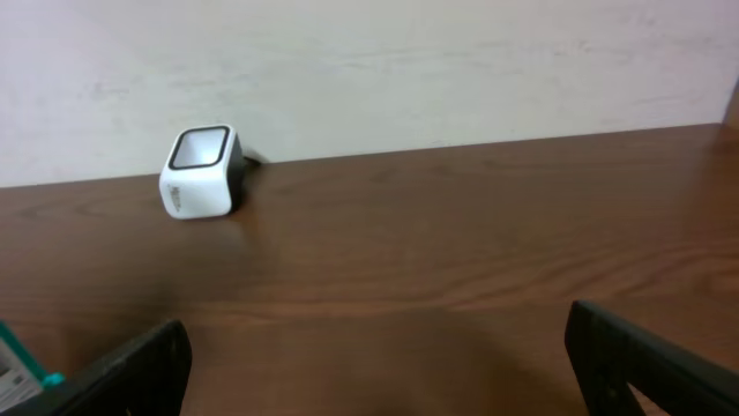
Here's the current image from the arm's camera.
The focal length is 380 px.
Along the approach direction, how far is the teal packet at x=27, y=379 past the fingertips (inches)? about 2.5 in
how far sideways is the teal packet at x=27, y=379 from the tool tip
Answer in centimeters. left by 17.4 cm
